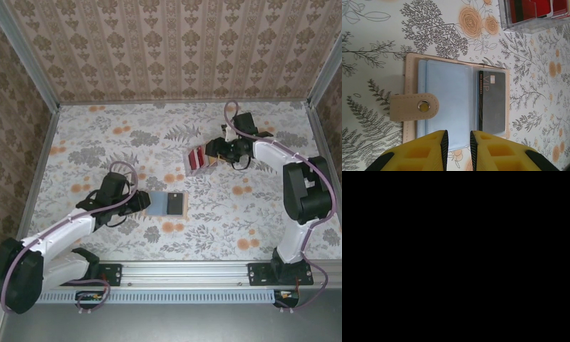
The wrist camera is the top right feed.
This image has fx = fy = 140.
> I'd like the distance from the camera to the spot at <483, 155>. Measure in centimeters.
approx. 6.2cm
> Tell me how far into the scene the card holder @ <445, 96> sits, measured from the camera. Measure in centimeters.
approx. 14.7cm
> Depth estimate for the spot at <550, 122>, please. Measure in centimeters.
approx. 31.7cm
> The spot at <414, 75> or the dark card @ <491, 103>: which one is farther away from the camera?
the dark card @ <491, 103>
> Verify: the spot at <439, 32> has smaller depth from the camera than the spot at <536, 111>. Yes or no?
yes
